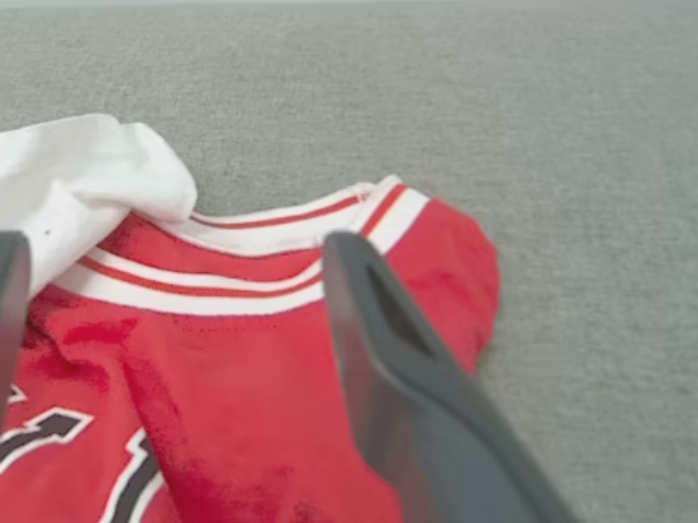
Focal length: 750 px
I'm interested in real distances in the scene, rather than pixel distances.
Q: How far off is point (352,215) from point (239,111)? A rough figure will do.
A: 9 centimetres
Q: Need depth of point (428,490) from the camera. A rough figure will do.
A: 8 centimetres
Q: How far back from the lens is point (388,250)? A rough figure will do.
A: 23 centimetres
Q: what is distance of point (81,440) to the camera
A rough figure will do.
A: 17 centimetres
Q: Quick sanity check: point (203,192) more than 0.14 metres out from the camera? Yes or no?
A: Yes
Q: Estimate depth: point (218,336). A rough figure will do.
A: 20 centimetres
